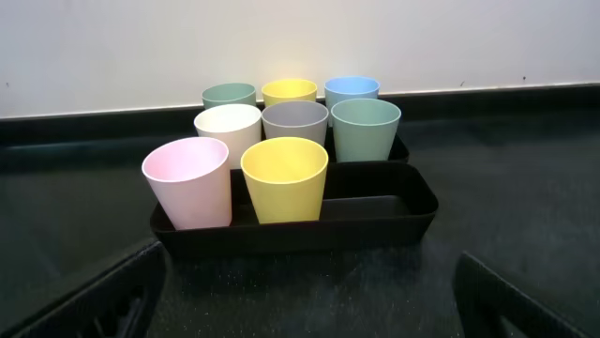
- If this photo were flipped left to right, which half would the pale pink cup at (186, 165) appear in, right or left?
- Right
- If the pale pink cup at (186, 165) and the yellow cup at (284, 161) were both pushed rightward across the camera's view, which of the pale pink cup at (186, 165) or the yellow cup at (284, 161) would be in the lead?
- The yellow cup
